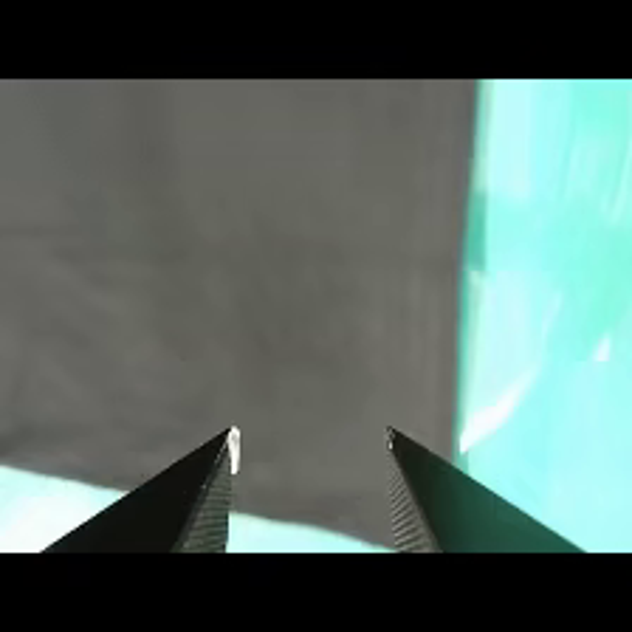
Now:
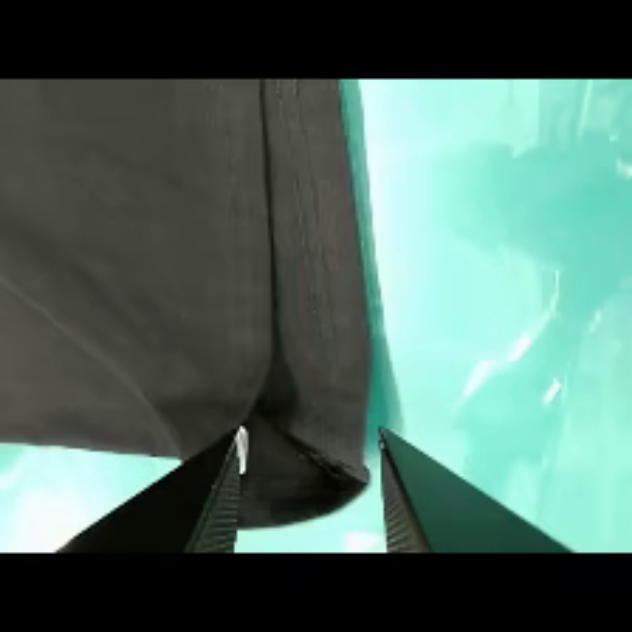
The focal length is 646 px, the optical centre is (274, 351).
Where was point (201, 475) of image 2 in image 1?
on the gripper
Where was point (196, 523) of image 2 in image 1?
on the gripper
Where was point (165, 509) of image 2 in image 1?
on the gripper
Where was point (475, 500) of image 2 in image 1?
on the gripper
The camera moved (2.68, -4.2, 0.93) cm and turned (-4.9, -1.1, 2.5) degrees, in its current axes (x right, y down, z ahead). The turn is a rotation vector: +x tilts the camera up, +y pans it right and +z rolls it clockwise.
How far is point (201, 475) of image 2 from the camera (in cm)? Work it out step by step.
In image 1: it moves with the camera, so can't triangulate
Depth by eye ≈ 13.4 cm
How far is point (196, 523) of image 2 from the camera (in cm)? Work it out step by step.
In image 1: it moves with the camera, so can't triangulate
Depth by eye ≈ 11.7 cm
